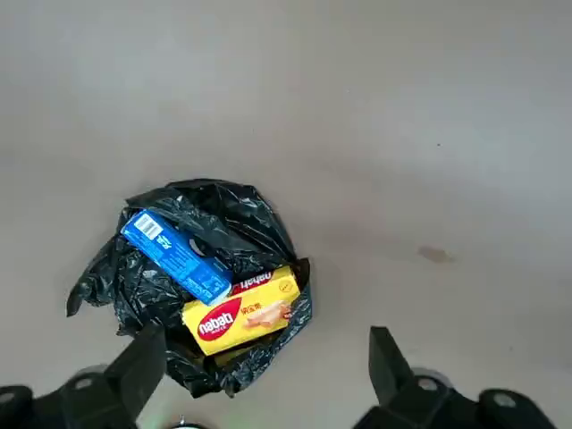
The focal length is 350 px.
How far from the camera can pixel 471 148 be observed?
56.0 centimetres

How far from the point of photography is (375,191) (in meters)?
0.573

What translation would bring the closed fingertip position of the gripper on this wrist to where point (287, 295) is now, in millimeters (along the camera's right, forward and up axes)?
(8, 422, -76)

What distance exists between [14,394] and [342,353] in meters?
0.634

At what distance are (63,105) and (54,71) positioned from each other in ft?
0.153

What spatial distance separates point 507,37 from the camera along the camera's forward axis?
1.687 ft

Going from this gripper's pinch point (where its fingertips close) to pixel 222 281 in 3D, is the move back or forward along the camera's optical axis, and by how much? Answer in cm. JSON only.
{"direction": "forward", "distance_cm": 38.8}

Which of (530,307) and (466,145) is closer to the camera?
(466,145)

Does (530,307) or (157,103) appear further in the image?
(530,307)

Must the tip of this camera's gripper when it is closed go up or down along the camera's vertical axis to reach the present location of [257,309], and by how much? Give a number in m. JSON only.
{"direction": "down", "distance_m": 0.102}

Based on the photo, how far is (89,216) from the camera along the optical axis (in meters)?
0.558

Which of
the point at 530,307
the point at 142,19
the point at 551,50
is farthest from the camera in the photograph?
the point at 530,307

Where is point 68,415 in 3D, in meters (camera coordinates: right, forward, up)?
(-0.054, 0.084, -0.048)

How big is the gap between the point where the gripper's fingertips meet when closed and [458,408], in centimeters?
8.3

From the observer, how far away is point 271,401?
688mm

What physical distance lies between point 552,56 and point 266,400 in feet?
2.535

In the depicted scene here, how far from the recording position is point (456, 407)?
0.306 feet

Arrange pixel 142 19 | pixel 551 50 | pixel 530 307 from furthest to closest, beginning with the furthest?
pixel 530 307 > pixel 551 50 > pixel 142 19

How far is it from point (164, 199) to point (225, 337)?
268mm

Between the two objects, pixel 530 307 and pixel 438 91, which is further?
pixel 530 307

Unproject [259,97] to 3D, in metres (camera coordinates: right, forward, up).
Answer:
(-0.042, 0.520, 0.183)

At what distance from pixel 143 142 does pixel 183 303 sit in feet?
0.917

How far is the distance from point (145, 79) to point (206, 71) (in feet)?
0.299

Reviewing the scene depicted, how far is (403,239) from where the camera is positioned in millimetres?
600

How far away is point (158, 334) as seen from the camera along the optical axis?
13.4 centimetres

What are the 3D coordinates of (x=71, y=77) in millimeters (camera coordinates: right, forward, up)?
(-314, 498, 206)

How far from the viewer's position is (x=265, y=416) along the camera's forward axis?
0.698 m
